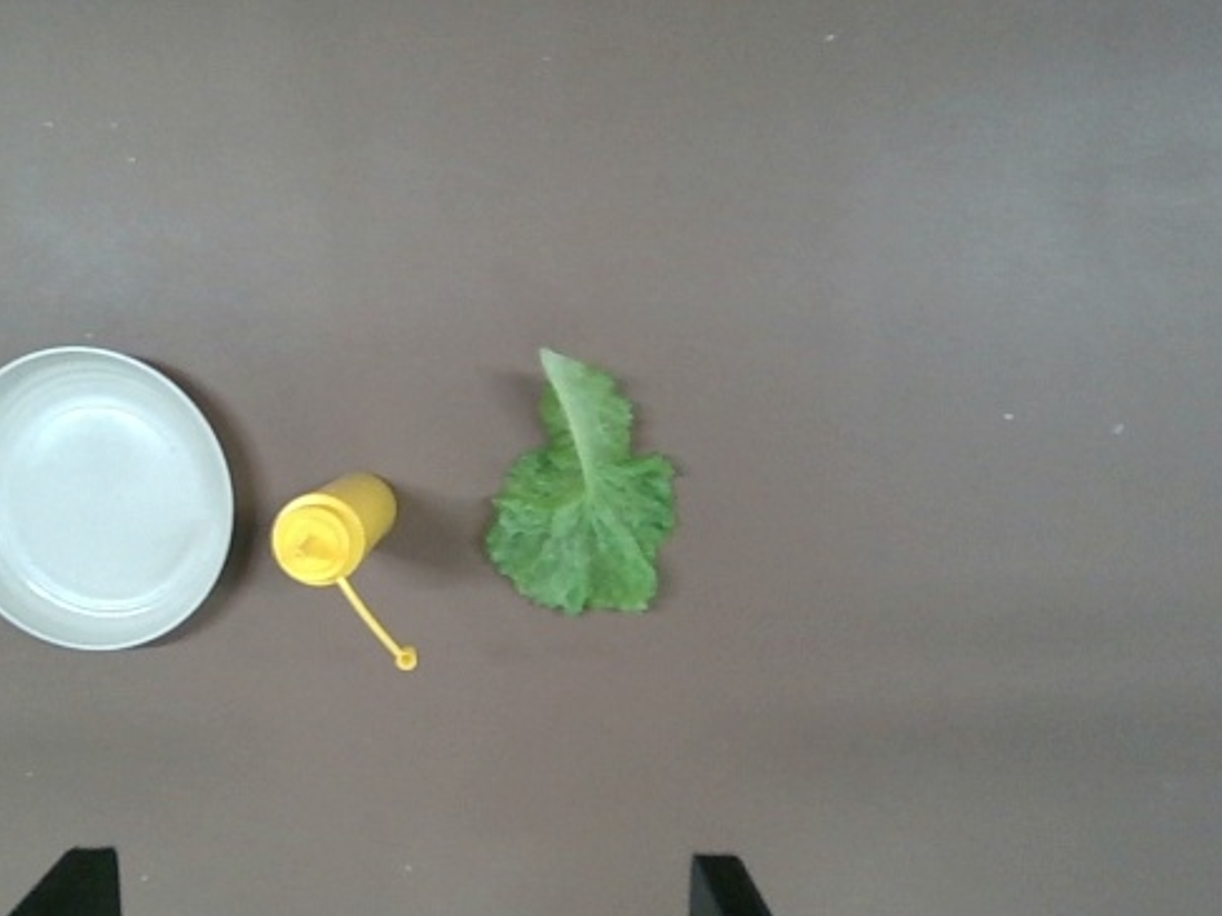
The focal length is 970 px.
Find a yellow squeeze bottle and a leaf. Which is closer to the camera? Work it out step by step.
Yellow squeeze bottle: pixel (324, 533), depth ≈ 48.8 cm
Leaf: pixel (585, 513), depth ≈ 60.3 cm
Compare the depths: 48.8 < 60.3
Answer: yellow squeeze bottle
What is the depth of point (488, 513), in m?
0.631
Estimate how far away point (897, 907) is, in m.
0.646
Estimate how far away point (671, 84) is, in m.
0.579
